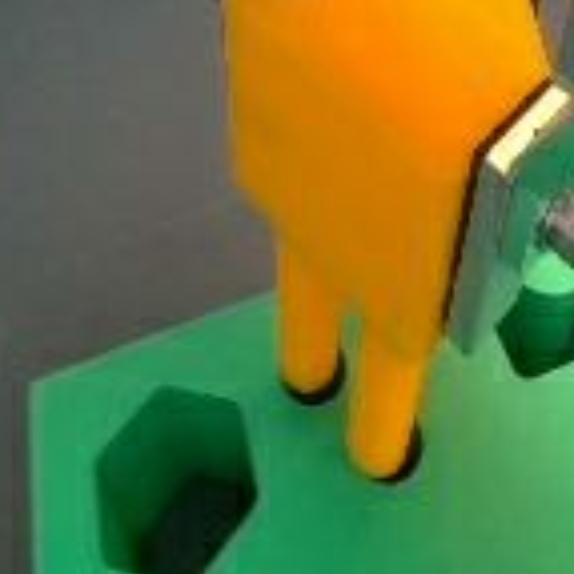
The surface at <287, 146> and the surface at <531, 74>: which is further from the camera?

the surface at <287, 146>

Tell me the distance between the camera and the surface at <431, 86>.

about 12.5 centimetres

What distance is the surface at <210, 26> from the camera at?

about 39.7 centimetres

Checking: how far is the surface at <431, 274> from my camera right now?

about 12.9 centimetres

